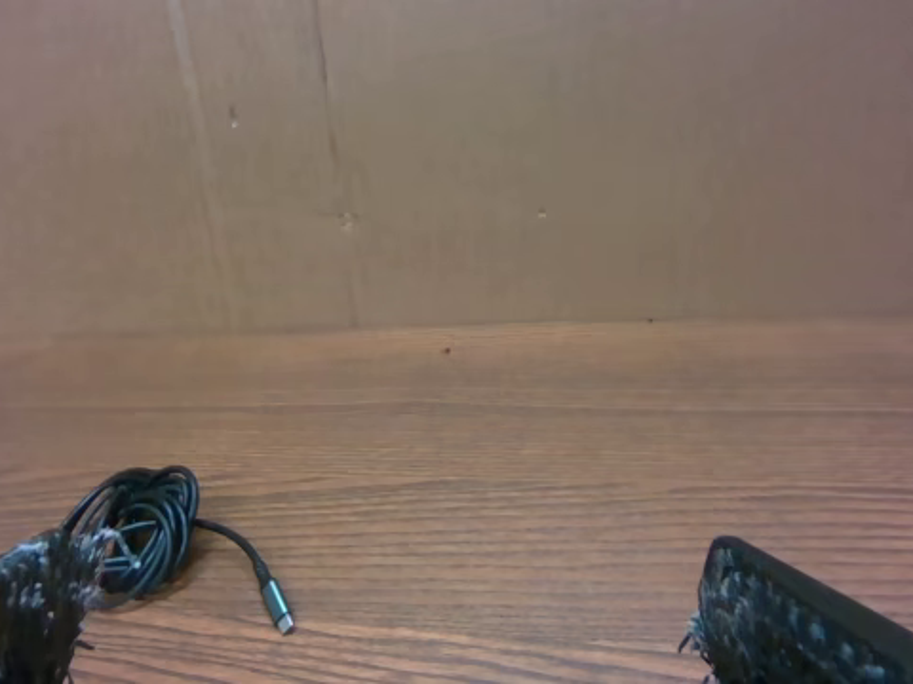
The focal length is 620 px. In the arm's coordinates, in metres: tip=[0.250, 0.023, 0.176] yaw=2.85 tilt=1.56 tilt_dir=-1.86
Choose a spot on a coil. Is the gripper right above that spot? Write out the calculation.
Coil: pixel (139, 527)
Spot straight below the gripper: below the picture
Error right in the picture ≈ -0.169 m
Error up in the picture ≈ 0.198 m
Picture right, in the arm's axes = (cos(yaw), sin(yaw)) = (cos(2.85), sin(2.85)) = (-0.958, 0.287)
Picture up, in the arm's axes = (-sin(yaw), cos(yaw)) = (-0.287, -0.958)
Move = error right × picture right + error up × picture up = -0.169 × (-0.958, 0.287) + 0.198 × (-0.287, -0.958) = (0.105, -0.238) m
New position = tip + move = (0.250, 0.023) + (0.105, -0.238) = (0.355, -0.215) m
Distance to move = √(0.105² + (-0.238)²) = 0.260 m
Lined up (within 0.02 m)? 0.260 ≥ 0.02, so no
